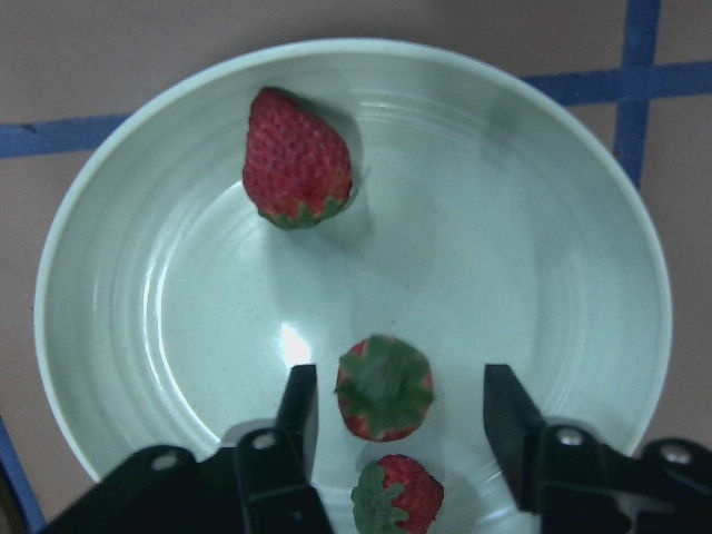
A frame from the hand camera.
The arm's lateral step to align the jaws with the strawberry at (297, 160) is 0.029 meters to the left.
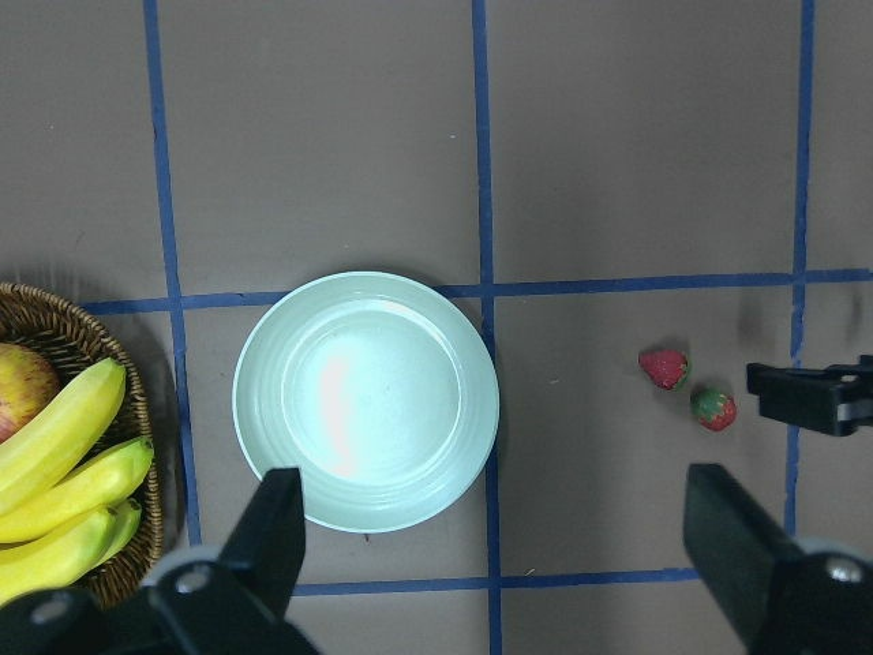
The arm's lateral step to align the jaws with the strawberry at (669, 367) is 0.145 meters to the right.
